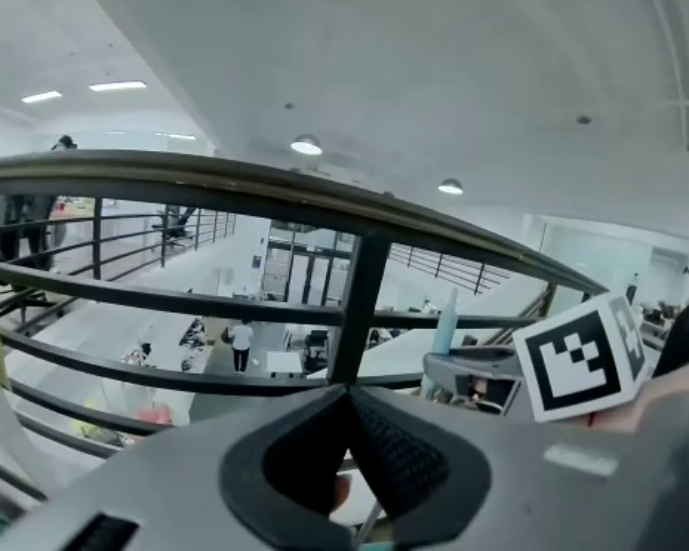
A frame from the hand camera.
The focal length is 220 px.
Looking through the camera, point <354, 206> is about 36.1 centimetres away.
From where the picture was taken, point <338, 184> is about 34.7 centimetres away.
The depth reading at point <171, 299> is 32.0 centimetres.
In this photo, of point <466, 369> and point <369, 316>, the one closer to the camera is point <466, 369>.
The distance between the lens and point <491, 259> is 50.6 centimetres.
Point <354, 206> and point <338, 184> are 4.5 centimetres apart.
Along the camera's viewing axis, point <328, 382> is 47.0 centimetres out.
